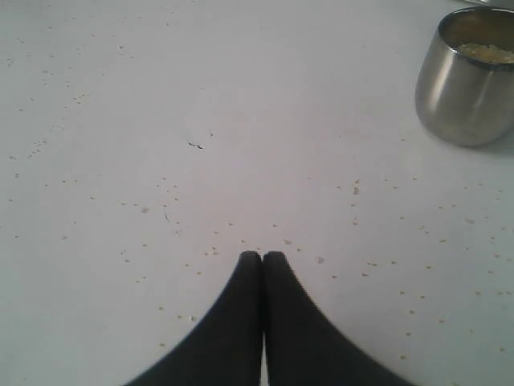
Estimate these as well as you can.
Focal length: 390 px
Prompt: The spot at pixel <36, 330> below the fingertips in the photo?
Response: Yes.

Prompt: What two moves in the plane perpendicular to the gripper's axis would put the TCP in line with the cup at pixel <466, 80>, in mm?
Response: 127 millimeters right, 40 millimeters up.

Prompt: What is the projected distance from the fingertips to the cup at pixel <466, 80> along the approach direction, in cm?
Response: Approximately 14.8 centimeters.

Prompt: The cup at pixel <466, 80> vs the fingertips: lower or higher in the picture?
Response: Higher.

